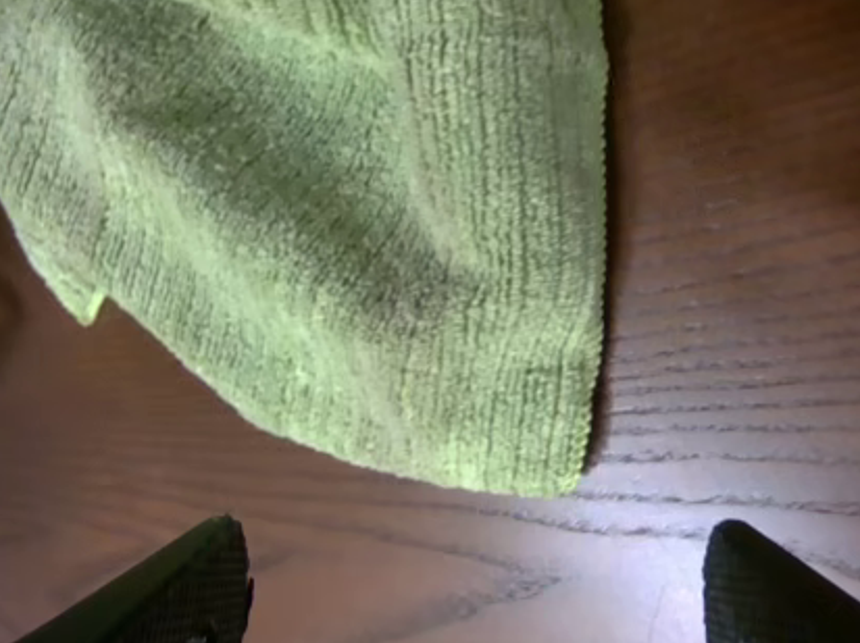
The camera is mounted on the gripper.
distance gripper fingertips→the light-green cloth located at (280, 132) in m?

About 0.148 meters

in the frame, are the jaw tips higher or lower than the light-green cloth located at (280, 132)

Lower

